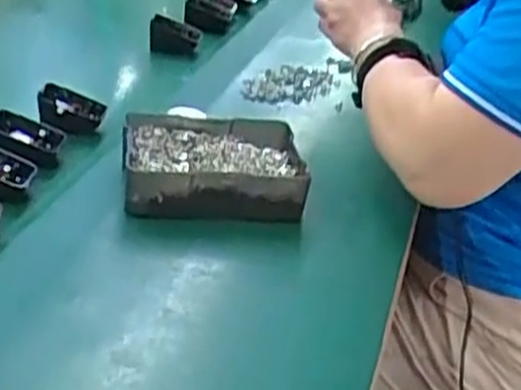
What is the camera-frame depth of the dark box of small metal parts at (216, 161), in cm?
68.4
